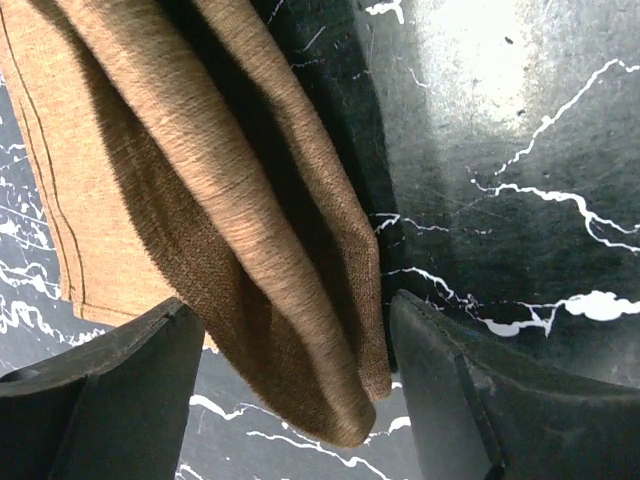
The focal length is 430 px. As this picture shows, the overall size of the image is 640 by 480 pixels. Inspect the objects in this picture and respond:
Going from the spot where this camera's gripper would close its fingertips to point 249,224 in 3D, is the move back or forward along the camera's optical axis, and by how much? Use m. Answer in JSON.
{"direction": "back", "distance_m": 0.032}

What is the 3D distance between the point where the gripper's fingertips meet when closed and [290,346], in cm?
1.8

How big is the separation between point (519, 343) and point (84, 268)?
0.240 metres

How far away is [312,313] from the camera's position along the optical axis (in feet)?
0.430

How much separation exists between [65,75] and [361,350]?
0.627 feet

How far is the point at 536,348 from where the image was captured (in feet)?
0.430

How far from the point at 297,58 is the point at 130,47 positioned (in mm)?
60

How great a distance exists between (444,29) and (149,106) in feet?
0.267

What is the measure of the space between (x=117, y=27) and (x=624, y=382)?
6.35 inches

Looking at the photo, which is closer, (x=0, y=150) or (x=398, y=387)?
(x=398, y=387)

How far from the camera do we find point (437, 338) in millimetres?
101

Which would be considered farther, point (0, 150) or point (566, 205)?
point (0, 150)

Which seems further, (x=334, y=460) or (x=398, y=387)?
(x=334, y=460)

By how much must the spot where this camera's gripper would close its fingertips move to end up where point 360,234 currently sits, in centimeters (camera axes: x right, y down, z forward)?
(2.1, -2.1, -1.0)

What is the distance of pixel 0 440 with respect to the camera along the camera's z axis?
0.050 metres

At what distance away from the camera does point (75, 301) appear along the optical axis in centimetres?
27.9

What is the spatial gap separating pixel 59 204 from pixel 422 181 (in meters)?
0.218

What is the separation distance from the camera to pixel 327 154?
13.4 cm

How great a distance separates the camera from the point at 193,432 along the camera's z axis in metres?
0.259

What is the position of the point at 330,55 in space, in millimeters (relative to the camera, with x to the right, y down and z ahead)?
(3, -59, 140)

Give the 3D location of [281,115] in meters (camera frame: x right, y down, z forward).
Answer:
(-0.012, -0.037, 0.130)

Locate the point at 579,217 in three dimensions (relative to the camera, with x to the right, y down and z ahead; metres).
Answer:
(0.068, -0.006, 0.115)

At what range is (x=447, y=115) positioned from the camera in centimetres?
12.6

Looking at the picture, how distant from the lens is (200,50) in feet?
0.407

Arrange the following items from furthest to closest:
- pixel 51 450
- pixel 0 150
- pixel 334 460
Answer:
pixel 0 150
pixel 334 460
pixel 51 450

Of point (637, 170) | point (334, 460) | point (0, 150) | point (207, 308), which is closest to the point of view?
point (637, 170)

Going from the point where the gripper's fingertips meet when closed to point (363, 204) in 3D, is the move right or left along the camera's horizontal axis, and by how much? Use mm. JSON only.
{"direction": "right", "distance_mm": 23}
